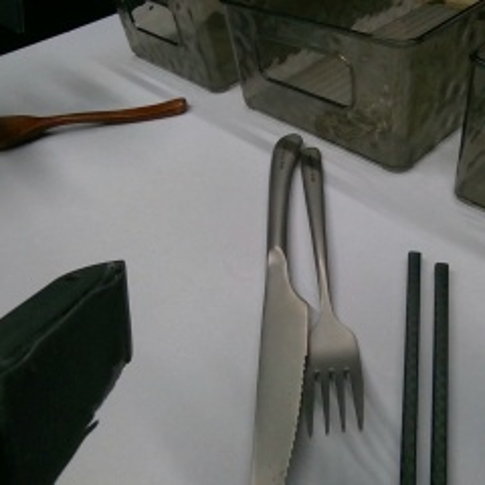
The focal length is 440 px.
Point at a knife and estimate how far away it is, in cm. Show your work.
Position in the image: (283, 306)
Edge pixels: (263, 308), (308, 311)
Span in the image = sqrt((308 - 263)**2 + (311 - 308)**2) = 45 px
Physical span ~ 2.0 cm
Depth = focal length * physical span / span in the image = 440 * 2.0 / 45 = 19.6 cm
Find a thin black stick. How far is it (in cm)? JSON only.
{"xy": [413, 298], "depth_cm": 19.1}
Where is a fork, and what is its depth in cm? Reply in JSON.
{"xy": [332, 348], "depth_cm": 18.0}
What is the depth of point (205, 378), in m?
0.181
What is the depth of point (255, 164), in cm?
28.2
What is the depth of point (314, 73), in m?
0.292
